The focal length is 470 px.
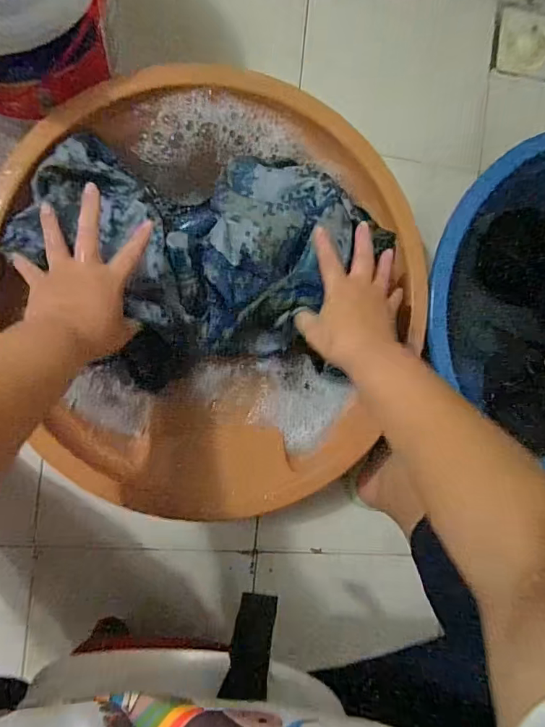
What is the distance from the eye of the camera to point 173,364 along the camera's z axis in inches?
21.63

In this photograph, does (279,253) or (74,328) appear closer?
(74,328)

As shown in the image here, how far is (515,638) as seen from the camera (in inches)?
9.97

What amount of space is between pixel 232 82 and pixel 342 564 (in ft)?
2.162

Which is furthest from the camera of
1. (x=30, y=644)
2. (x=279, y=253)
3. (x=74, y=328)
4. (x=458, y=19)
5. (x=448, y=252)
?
(x=458, y=19)

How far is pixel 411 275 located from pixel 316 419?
0.679 ft

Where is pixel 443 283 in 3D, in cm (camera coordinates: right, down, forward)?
(20.8, -9.8, 57.9)

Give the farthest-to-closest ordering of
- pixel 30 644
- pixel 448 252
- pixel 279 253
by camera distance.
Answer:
pixel 30 644
pixel 448 252
pixel 279 253

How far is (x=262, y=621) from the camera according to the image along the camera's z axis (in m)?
0.347

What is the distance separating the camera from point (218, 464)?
1.798 ft

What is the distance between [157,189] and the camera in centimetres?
53.3

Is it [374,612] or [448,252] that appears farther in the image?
[374,612]

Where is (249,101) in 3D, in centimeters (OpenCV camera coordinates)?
(-2.6, -30.2, 53.8)

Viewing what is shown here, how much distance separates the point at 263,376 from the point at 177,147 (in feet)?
0.921

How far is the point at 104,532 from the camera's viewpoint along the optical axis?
2.243 ft

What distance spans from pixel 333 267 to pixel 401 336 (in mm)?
160

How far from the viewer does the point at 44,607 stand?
65.0 centimetres

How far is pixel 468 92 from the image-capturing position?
0.763 meters

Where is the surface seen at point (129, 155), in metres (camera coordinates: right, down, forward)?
(-0.159, -0.230, 0.515)

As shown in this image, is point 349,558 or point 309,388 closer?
point 309,388

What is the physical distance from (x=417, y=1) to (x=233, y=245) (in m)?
0.582

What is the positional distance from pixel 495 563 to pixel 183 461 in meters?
0.358

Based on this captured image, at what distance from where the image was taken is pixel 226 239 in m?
0.510
